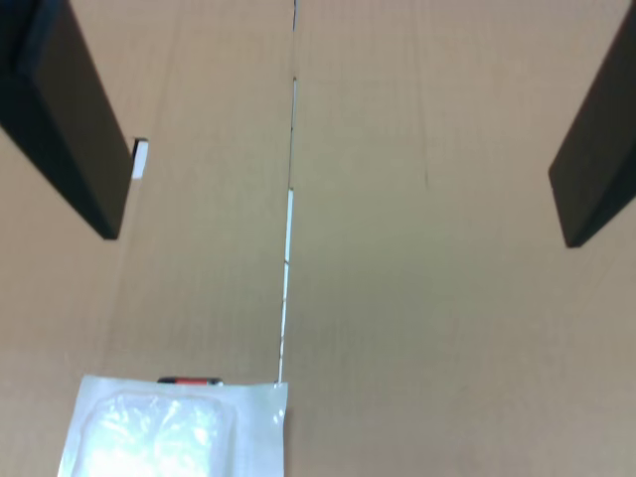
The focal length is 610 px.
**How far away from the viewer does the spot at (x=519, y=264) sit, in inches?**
11.9 in or so.

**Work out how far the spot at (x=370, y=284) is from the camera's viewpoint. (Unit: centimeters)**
29.3 cm.

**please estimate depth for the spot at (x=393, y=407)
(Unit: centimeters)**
Around 26.2 cm.

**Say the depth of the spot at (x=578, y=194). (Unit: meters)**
The camera is 0.110 m from the spot at (x=578, y=194).

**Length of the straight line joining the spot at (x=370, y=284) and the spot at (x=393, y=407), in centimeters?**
About 5.9 cm apart.

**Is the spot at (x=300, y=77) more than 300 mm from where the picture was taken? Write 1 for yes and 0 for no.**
1

